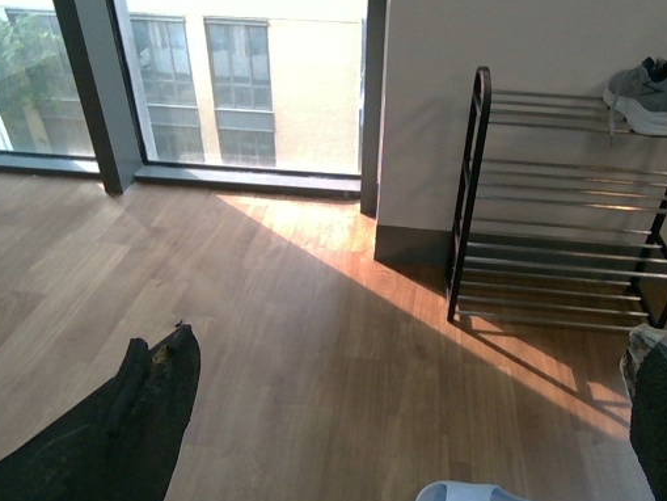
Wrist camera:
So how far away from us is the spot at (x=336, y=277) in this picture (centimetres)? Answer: 129.6
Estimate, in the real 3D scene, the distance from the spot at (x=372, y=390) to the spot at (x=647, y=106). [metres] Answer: 0.706
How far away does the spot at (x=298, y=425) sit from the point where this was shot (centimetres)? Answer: 96.0
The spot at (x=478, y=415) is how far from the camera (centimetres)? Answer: 95.7
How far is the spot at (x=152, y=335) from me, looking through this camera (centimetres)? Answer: 116.5
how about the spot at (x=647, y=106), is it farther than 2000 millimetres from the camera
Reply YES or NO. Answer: NO.
